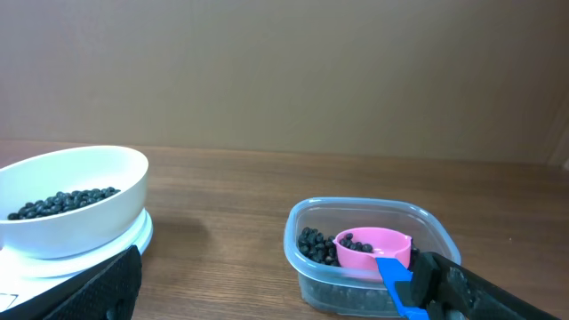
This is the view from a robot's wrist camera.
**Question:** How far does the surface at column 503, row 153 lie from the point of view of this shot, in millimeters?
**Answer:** 610 millimeters, roughly.

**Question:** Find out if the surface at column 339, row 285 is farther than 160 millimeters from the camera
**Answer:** Yes

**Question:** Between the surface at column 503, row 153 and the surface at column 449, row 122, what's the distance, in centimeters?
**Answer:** Straight line: 14.5 centimeters.

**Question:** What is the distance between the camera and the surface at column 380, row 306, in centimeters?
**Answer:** I'd say 25.8 centimeters.

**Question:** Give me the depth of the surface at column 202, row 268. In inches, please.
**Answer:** Somewhere near 13.2 inches.

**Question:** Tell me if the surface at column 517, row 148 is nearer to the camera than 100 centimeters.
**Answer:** Yes

